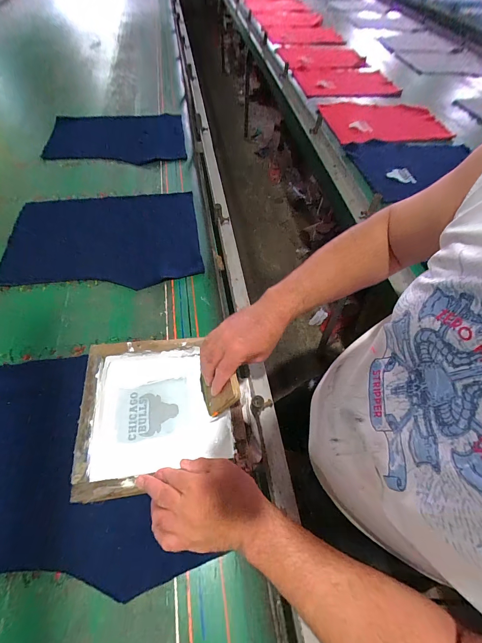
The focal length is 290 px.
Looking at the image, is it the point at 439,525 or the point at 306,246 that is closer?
the point at 439,525

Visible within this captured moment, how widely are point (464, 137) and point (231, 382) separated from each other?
134.3 centimetres

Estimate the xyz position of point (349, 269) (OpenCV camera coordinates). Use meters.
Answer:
(0.163, -0.079, 0.440)

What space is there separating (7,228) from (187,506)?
2.723ft

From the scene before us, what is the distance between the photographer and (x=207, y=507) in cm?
35.0

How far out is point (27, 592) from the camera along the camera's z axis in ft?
1.244

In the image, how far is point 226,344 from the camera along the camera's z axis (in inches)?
16.99

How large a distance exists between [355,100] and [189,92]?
74.6 centimetres

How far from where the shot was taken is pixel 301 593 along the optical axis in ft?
0.998

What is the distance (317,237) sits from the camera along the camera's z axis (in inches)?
75.02

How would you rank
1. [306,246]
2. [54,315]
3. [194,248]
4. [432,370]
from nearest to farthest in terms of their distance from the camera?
1. [432,370]
2. [54,315]
3. [194,248]
4. [306,246]

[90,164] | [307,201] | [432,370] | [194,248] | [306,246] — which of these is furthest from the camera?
[307,201]

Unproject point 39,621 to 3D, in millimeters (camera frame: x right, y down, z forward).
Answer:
(-252, 376, 364)

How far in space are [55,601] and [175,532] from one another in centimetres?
19.2

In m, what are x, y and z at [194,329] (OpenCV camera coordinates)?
(-0.099, 0.018, 0.617)

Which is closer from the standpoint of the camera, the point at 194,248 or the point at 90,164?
the point at 194,248

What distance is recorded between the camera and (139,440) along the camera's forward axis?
1.581 feet

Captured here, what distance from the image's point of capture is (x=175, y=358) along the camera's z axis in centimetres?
56.7

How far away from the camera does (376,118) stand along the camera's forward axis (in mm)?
1169

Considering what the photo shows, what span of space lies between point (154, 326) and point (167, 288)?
9.8cm

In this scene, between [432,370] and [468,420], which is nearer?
[468,420]

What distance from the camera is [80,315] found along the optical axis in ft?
2.046

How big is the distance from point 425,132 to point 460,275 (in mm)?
1190
